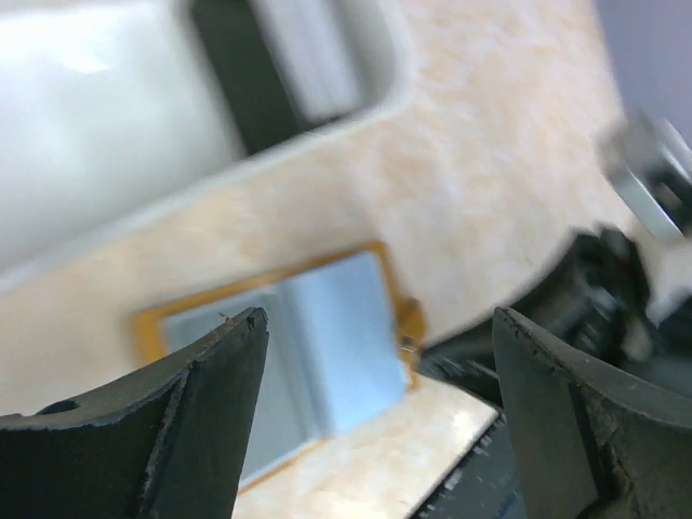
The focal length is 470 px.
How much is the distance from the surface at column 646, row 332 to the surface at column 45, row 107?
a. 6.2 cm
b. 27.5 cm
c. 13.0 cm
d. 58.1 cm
b
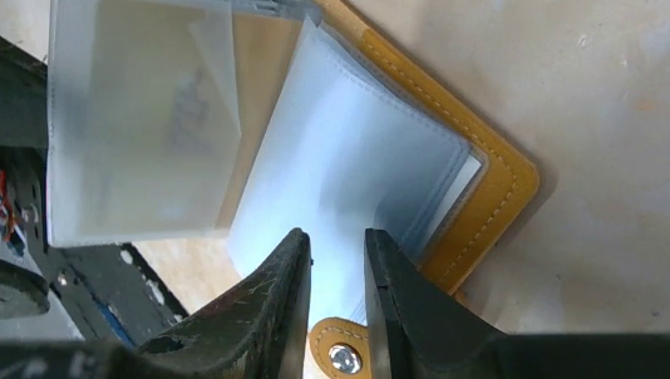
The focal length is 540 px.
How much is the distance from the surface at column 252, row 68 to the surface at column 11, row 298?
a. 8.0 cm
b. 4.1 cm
a
